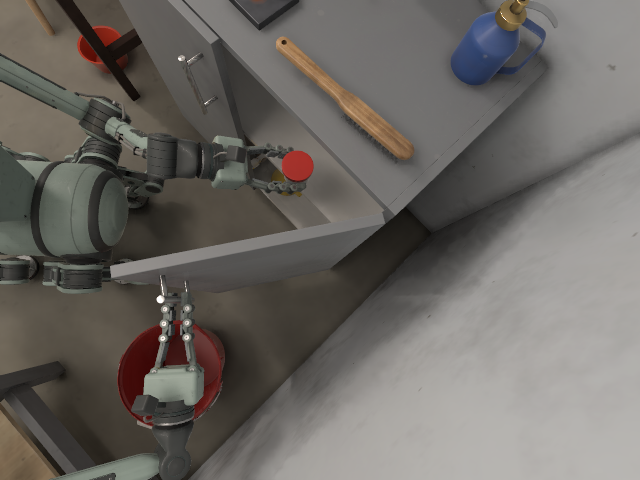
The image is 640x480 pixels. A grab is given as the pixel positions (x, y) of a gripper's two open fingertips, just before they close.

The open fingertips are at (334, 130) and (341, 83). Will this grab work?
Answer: Yes

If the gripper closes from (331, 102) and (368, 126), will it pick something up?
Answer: No

